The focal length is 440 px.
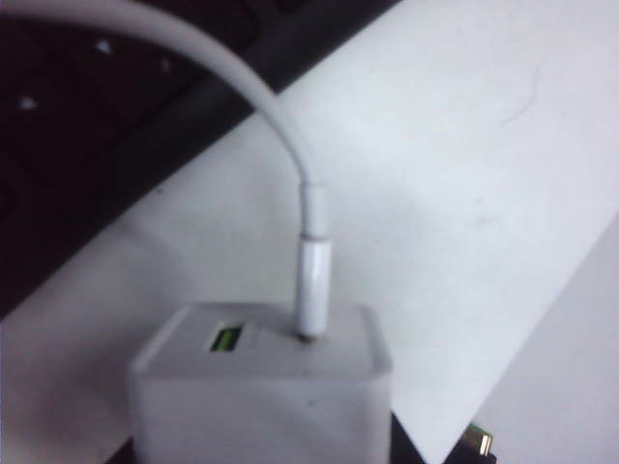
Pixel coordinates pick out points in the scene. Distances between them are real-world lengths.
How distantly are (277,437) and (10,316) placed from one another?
82 millimetres

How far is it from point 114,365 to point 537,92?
14.2 centimetres

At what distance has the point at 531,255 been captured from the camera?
0.14m

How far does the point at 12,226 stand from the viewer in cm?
9.4

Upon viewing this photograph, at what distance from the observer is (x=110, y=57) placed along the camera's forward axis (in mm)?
92

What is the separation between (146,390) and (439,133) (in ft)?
0.32

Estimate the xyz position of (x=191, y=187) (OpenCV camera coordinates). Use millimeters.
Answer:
(-34, -12, 117)

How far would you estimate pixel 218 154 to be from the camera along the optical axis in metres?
0.12

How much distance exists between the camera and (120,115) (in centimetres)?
9.6

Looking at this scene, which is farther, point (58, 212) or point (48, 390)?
point (48, 390)

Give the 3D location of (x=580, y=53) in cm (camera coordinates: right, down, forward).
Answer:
(7.6, -5.2, 12.7)

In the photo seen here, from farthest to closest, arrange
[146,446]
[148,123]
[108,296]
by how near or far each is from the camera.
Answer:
1. [108,296]
2. [148,123]
3. [146,446]

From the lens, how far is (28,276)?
0.328 feet

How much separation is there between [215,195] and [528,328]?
10.5 centimetres

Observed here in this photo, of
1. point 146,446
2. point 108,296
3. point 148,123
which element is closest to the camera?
point 146,446

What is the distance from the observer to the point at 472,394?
5.55 inches

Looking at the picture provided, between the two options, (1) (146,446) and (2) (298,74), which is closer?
(1) (146,446)

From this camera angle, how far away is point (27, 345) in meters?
0.12

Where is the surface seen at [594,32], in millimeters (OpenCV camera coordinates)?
(80, -58, 127)

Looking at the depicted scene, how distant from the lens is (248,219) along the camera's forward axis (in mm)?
121

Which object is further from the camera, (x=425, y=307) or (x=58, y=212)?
(x=425, y=307)

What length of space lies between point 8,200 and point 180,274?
43mm
